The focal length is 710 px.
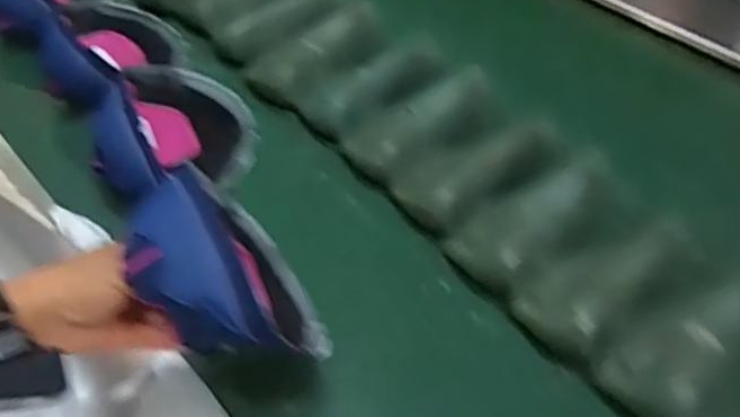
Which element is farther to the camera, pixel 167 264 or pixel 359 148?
pixel 359 148

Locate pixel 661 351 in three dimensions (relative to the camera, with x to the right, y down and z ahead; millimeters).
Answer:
(227, 115, 655)

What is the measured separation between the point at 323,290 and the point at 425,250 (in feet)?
0.411

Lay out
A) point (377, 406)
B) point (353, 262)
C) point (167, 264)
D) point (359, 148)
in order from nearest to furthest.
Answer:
point (167, 264) → point (377, 406) → point (353, 262) → point (359, 148)

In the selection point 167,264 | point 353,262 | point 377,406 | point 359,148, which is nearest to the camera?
point 167,264

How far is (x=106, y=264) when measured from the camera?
0.480 meters

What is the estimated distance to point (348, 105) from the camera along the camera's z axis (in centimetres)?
84.6

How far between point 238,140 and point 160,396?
0.341 m

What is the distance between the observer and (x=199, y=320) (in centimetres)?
46.6

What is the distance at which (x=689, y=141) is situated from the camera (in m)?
0.899

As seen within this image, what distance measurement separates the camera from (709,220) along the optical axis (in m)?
0.803

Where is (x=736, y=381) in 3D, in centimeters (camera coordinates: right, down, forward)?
(28.8, 14.0, 67.5)

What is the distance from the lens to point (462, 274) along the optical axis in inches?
29.90

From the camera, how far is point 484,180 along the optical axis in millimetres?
780

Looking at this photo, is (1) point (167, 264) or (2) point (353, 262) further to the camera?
(2) point (353, 262)

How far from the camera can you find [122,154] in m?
0.715

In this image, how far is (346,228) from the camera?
0.781 m

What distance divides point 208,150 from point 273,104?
0.113 m

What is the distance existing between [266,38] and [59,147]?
0.299m

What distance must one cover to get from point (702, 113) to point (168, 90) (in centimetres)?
62.6

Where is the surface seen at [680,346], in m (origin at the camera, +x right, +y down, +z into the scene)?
(0.239, 0.109, 0.649)
